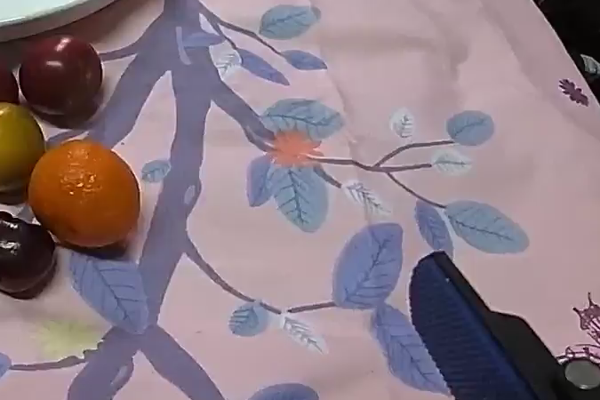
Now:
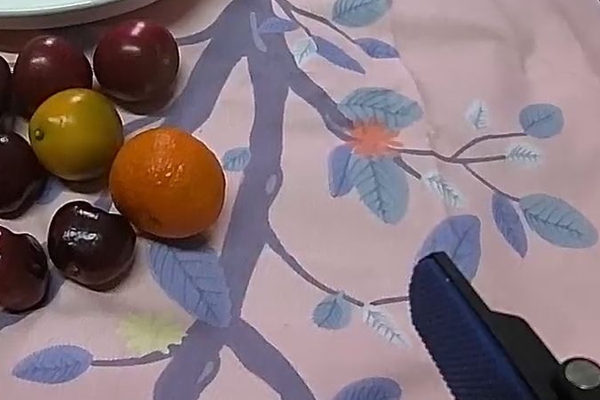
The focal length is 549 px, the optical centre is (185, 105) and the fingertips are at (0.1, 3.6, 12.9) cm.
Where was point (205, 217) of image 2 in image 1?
[119, 226]
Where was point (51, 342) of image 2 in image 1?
out of view
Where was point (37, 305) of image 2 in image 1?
out of view
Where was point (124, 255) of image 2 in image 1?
[44, 264]
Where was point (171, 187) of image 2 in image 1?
[83, 197]
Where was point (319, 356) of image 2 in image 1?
[232, 361]
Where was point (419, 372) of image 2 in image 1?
[337, 378]
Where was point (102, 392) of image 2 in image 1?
[19, 395]
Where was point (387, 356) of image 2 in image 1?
[303, 362]
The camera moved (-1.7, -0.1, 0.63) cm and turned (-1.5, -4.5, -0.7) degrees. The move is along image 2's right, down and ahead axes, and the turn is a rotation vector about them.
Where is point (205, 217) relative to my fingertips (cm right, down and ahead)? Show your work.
Same point in image 1: (119, 226)
Lens distortion: small
Corrected for the turn = (119, 226) rotated by (1.5, 4.5, 0.7) degrees = (161, 210)
Shift in x = 161 - 205 = -44 px
Pixels from centre = 161 - 185 = -24 px
Depth = (focal length · move right - pixels from centre · move ahead) / shift = (549 · (-1.7) - (-24) · 0.63) / (-44) = (-933.3 - (-15.12)) / (-44) = -918.18 / (-44) = 20.9 cm
Right of the camera = (x - centre x) · depth / focal length = (205 - 185) · 20.9 / 549 = 0.8 cm
Down from the camera = (y - centre y) · depth / focal length = (217 - 105) · 20.9 / 549 = 4.3 cm
From the fingertips = (right, down, depth) - fingertips = (0.8, 4.3, 20.9) - (0.1, 3.6, 12.9) = (0.7, 0.7, 8.0) cm
Between the fingers? no
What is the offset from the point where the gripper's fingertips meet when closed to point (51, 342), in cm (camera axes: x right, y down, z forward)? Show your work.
Same point in image 1: out of view, so can't triangulate
Depth by eye ≈ 17.7 cm
Right of the camera ≈ -4.8 cm
Down from the camera ≈ 8.4 cm
From the fingertips = (right, down, depth) - fingertips = (-4.8, 8.4, 17.7) - (0.1, 3.6, 12.9) = (-4.9, 4.8, 4.8) cm
Between the fingers? no
